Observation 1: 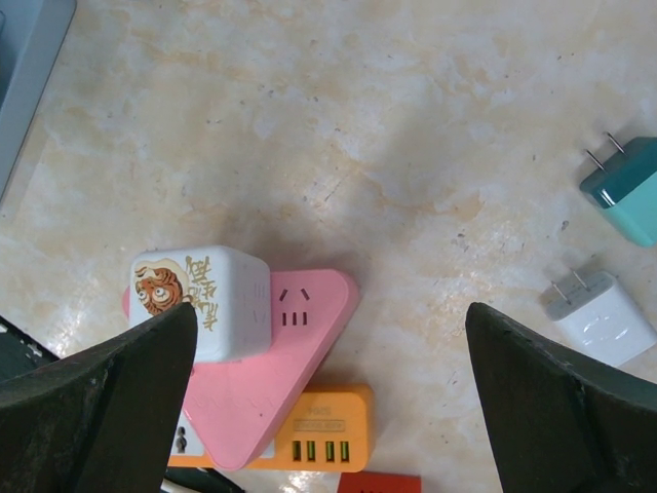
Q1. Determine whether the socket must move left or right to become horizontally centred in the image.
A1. Right.

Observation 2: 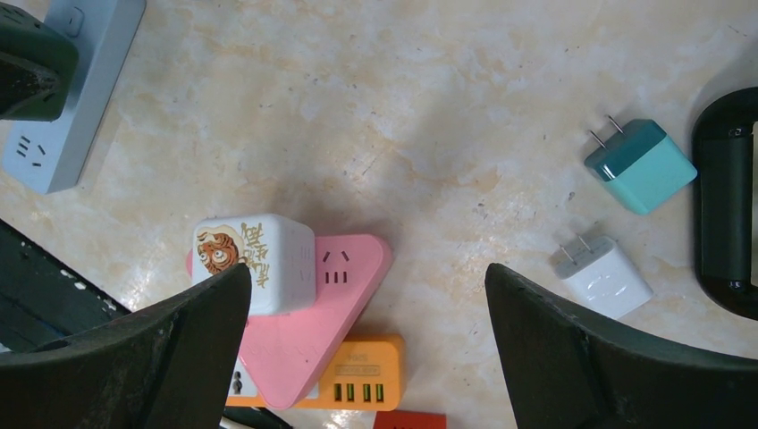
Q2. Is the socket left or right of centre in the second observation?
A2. Left.

